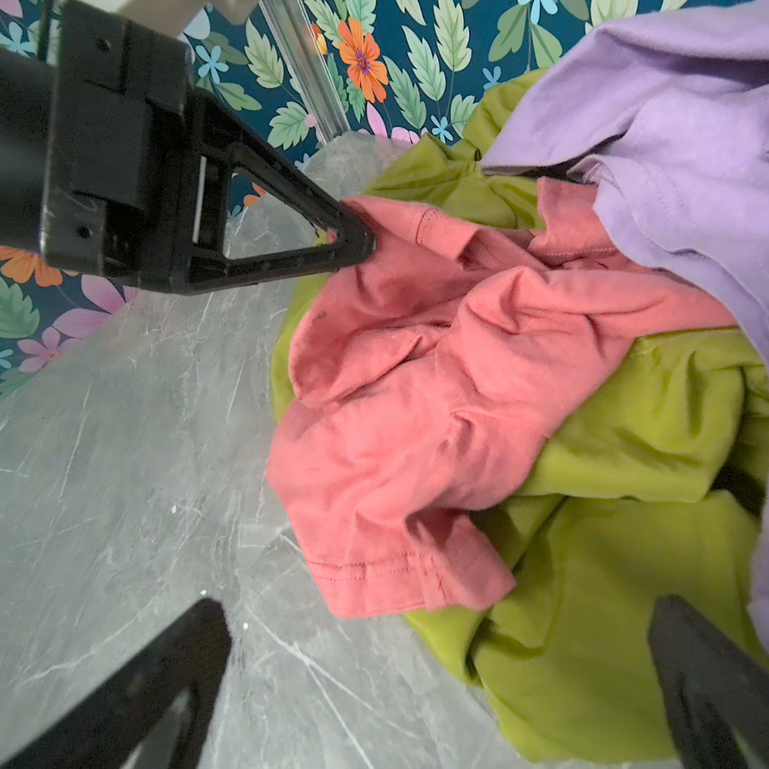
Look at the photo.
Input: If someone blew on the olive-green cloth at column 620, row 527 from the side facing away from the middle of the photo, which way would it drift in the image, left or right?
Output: Left
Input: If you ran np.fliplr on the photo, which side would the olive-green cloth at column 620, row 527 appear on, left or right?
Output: Left
